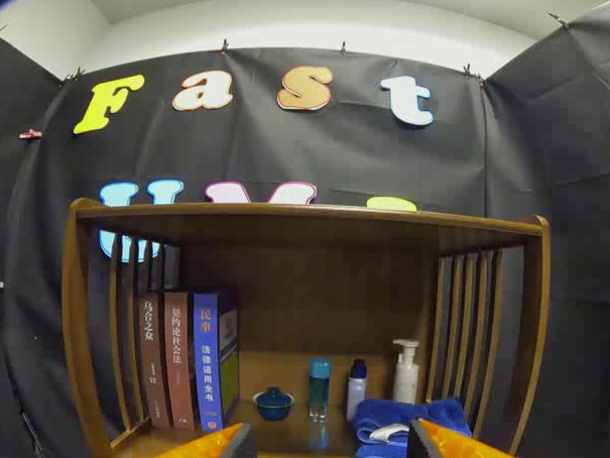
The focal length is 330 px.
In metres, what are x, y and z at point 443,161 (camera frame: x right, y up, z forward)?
(0.442, 0.271, 1.006)

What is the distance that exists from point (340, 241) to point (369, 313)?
8.38 inches

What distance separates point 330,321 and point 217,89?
1018mm

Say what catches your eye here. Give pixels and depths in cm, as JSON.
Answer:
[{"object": "wooden cabinet", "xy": [306, 257], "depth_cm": 64.7}, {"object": "small white bottle", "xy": [356, 388], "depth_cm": 50.1}, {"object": "small blue lidded cup", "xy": [273, 404], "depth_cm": 49.3}, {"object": "pump bottle", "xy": [405, 371], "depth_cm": 51.1}]

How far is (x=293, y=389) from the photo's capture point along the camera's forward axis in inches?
23.39

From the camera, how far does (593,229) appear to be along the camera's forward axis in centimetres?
61.8

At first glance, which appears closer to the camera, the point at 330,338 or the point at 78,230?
the point at 78,230

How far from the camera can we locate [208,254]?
2.132 feet

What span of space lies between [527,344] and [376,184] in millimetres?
747

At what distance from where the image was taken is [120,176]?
1008mm

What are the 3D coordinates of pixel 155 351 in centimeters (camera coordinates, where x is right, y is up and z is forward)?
(-23.8, -20.4, 44.3)

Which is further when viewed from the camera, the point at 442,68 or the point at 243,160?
the point at 442,68

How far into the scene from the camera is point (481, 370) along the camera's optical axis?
40.0 cm

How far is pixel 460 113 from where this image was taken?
3.570ft

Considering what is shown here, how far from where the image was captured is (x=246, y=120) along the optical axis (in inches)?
40.76

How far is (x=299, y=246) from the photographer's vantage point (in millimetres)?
615

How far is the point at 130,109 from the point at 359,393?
51.93 inches

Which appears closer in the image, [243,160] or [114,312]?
[114,312]
